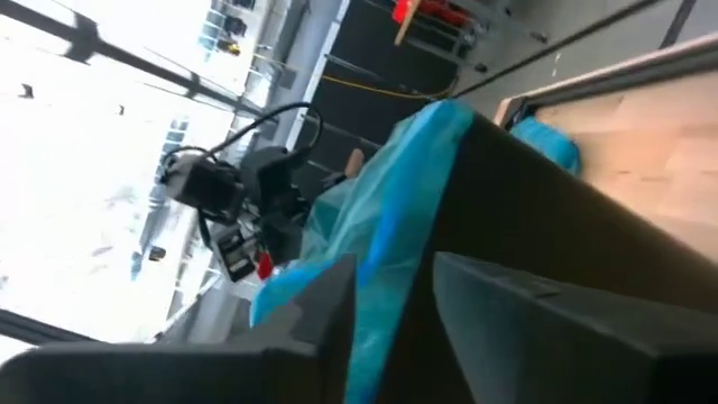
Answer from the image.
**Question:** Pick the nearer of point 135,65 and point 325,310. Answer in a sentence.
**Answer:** Point 325,310 is closer.

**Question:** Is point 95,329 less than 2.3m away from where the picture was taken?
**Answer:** No.

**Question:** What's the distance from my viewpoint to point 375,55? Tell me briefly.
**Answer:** 4.42m, roughly.

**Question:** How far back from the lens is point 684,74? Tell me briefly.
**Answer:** 0.36m from the camera.

